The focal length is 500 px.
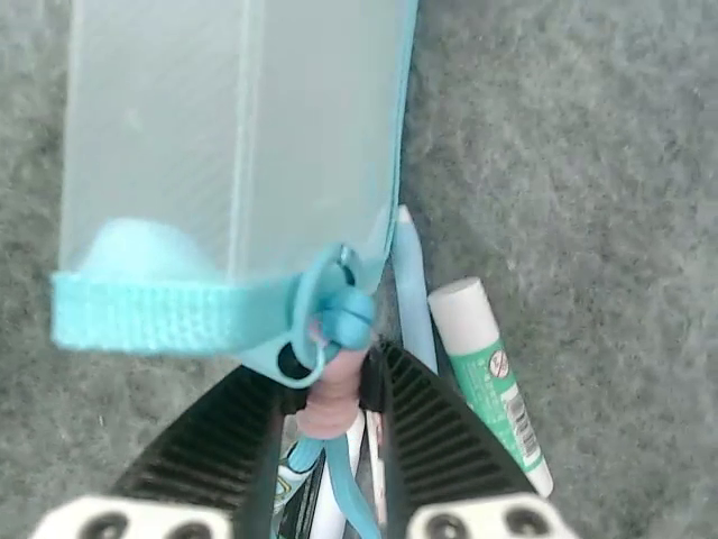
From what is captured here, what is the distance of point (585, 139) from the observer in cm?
19.1

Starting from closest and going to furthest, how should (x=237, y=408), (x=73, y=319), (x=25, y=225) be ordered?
(x=73, y=319), (x=237, y=408), (x=25, y=225)

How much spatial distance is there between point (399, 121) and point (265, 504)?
13.5 centimetres

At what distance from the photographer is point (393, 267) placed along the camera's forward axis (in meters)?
0.185

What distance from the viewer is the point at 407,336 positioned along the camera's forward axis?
0.183 m

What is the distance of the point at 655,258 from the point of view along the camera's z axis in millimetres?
197

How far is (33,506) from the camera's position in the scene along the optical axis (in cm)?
18.0

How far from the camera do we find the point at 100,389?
0.180 m

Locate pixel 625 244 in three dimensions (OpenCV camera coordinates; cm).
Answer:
(9.8, -1.0, 19.5)

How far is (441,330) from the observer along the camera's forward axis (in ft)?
0.595

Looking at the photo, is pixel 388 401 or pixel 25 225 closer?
pixel 388 401

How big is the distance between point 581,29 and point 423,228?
0.310 feet

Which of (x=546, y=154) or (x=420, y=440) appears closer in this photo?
(x=420, y=440)

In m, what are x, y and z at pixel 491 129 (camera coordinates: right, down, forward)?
(0.045, -0.052, 0.188)

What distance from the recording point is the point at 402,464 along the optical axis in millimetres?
93

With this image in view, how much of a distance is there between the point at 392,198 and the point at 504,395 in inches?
3.15

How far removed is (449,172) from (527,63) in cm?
5.0

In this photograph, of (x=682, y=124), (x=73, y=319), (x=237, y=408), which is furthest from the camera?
(x=682, y=124)

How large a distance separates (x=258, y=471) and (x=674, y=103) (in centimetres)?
19.7

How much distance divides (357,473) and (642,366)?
11.8 cm

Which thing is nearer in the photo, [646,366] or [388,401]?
[388,401]

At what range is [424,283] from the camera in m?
0.184

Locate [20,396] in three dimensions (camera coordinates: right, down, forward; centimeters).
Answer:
(-12.3, 4.5, 17.8)
